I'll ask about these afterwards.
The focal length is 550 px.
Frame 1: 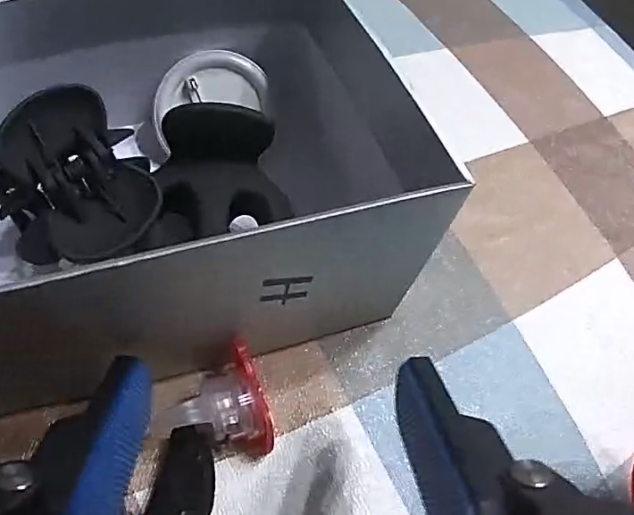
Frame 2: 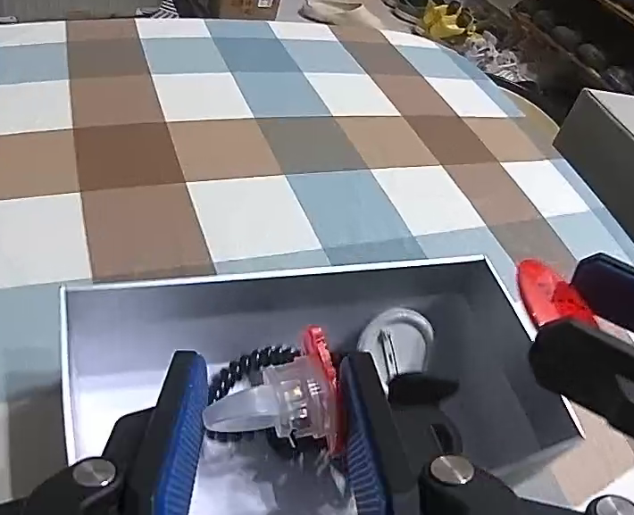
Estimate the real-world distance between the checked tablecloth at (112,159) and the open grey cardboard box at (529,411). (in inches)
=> approx 10.6 inches
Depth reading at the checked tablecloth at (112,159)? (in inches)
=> Depth: 12.5 inches.
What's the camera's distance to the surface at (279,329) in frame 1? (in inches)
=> Looks like 5.6 inches.
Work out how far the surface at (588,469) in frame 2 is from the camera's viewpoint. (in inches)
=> It's 10.0 inches away.
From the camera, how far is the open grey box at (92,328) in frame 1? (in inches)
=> Estimated at 4.3 inches.
